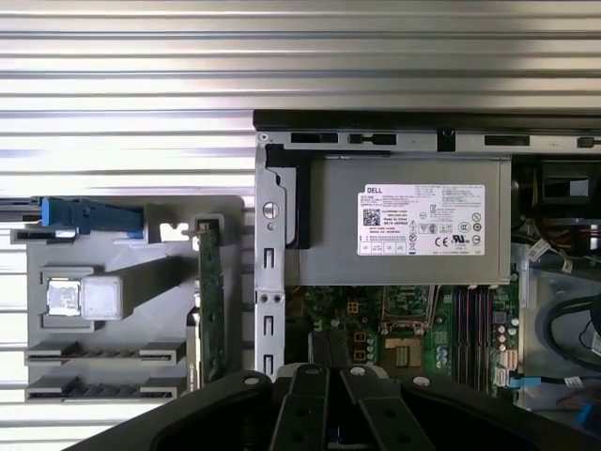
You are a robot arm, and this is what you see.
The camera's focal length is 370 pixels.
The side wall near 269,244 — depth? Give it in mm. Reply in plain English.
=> Depth: 207 millimetres.
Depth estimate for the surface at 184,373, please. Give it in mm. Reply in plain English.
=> Roughly 371 millimetres.
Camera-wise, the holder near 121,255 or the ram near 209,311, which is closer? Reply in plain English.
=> The ram is closest.
